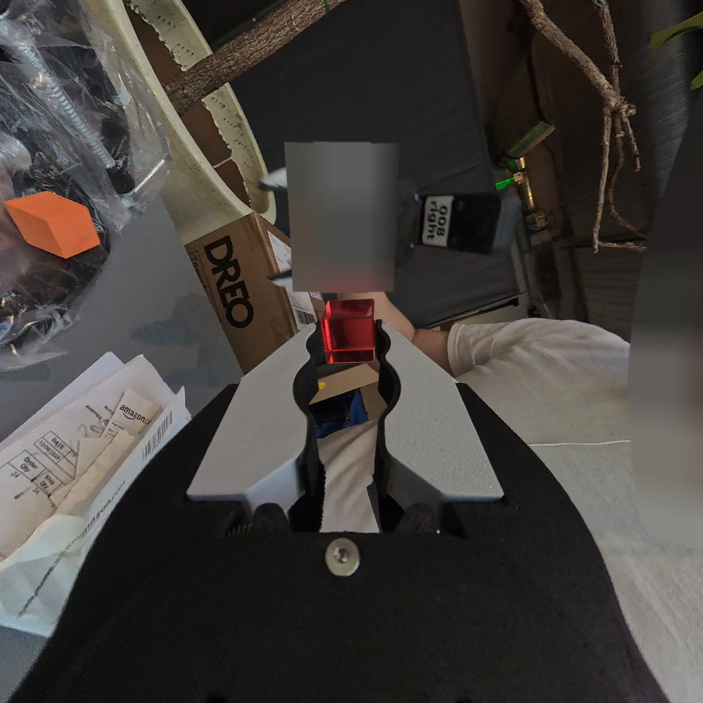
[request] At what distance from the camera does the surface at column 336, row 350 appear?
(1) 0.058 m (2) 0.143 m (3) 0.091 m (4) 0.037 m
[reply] 2
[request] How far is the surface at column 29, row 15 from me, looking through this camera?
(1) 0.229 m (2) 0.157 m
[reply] 2
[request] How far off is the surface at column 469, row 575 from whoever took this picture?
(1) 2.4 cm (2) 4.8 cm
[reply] 2
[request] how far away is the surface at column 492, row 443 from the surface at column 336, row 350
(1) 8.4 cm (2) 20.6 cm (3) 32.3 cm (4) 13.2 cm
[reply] 1
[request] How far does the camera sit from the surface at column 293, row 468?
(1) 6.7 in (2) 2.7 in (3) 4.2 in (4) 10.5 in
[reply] 2
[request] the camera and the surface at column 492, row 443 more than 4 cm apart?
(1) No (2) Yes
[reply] 2
